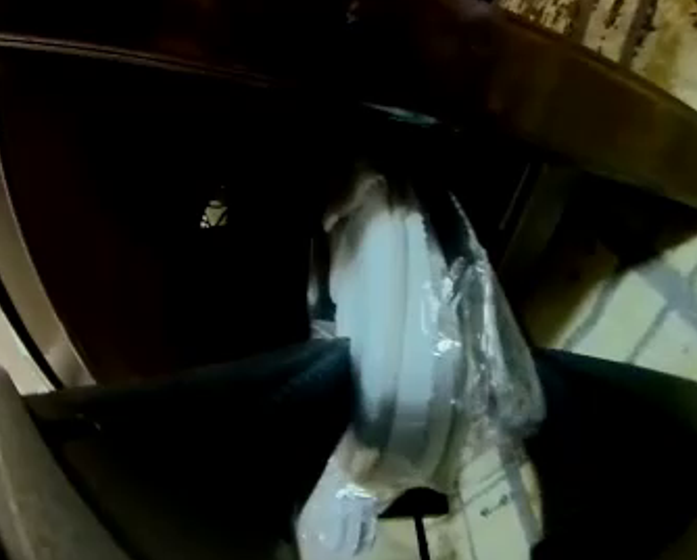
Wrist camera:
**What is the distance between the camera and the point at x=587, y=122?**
Somewhere near 61 mm.

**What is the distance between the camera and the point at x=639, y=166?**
Somewhere near 67 mm.

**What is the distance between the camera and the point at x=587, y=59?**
Somewhere near 51 mm.

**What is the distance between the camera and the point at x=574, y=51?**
Somewhere near 50 mm.

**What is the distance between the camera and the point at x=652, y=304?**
Somewhere near 121 mm.

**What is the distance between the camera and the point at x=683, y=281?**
Somewhere near 102 mm.

